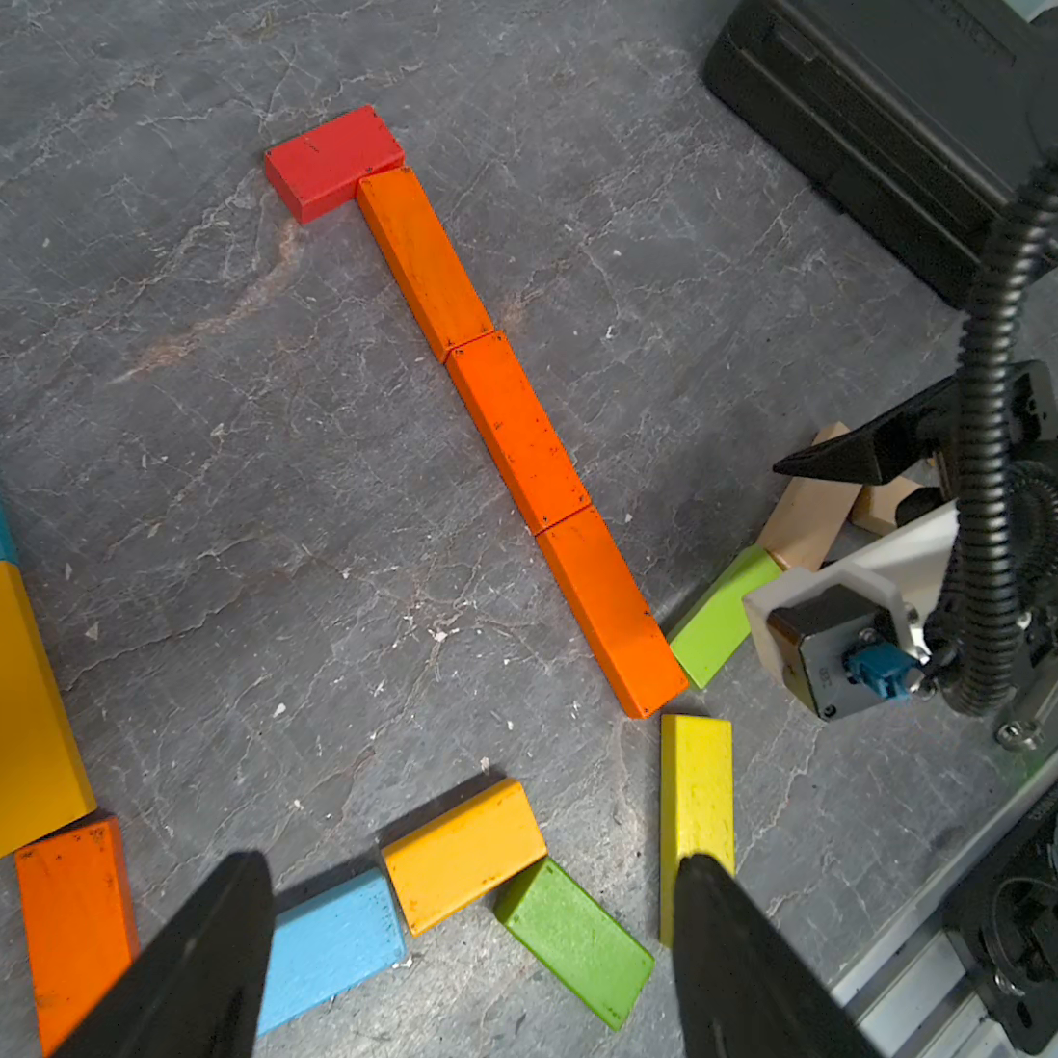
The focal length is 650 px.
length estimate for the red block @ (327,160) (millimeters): 63
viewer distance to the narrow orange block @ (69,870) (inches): 8.5
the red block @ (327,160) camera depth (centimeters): 30.4
